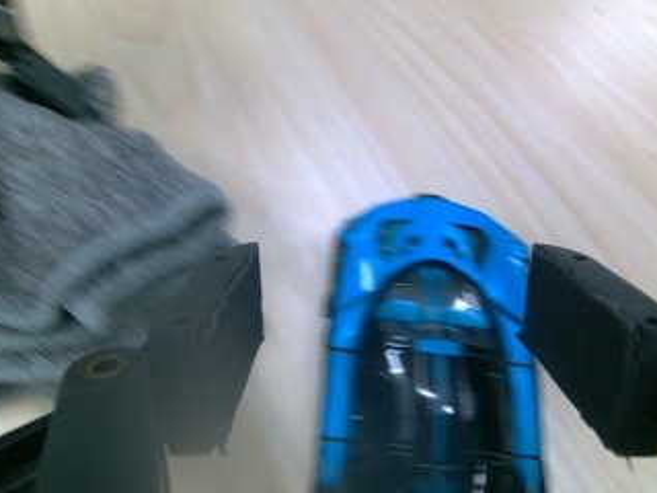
The depth of the blue toy car at x=434, y=339 is 12.7 cm.
Out of the point at x=423, y=245 and the point at x=561, y=372, closest to the camera is the point at x=561, y=372.
The vector from the point at x=561, y=372 to the blue toy car at x=434, y=339 has a length of 4.5 cm.
The point at x=148, y=270 lies at roughly 13.3 cm from the camera.
